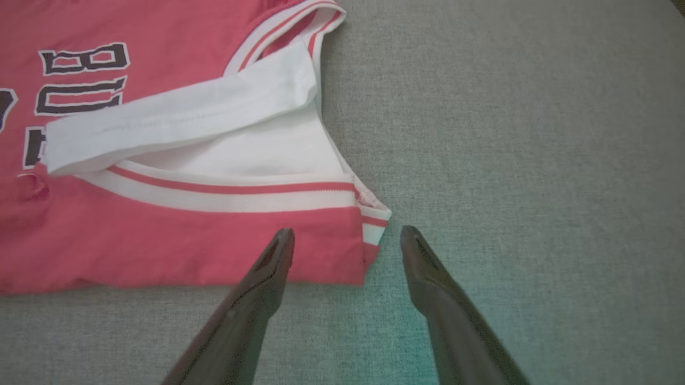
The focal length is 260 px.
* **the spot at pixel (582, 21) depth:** 184 mm
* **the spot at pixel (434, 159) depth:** 145 mm
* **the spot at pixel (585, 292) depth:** 128 mm
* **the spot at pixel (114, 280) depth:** 119 mm
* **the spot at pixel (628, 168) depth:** 147 mm
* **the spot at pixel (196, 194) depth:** 125 mm
